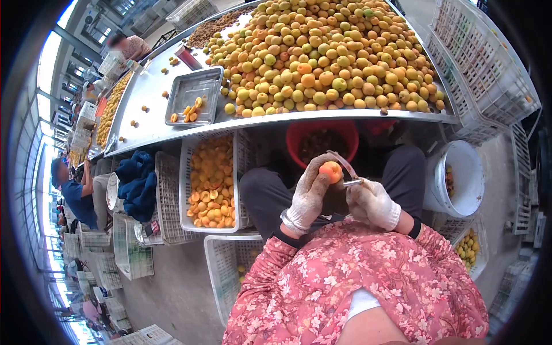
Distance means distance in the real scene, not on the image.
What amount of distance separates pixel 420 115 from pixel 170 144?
1308 mm

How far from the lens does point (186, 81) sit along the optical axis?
2.250 ft

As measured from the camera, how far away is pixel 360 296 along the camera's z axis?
0.591 ft

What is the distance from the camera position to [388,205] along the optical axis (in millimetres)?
266

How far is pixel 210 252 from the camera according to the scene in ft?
2.28

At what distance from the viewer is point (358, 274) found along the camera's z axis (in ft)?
0.67

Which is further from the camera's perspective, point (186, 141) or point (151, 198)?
point (186, 141)

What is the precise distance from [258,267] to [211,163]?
0.64 meters

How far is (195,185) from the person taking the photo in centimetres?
83.7

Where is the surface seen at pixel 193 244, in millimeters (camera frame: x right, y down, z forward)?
(-614, 499, 1023)

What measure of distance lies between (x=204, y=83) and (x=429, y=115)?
2.939 ft

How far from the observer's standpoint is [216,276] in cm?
67.4

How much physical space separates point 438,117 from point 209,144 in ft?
3.49

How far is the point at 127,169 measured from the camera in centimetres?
66.6

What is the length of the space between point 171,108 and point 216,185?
0.46 m

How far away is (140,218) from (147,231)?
9.9 centimetres

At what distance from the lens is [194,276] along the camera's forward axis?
3.327 ft

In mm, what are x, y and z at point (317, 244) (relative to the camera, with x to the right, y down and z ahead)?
(69, 143, 327)

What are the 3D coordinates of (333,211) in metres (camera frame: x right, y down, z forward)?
(0.138, 0.105, 0.457)

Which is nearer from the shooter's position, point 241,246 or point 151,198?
point 151,198
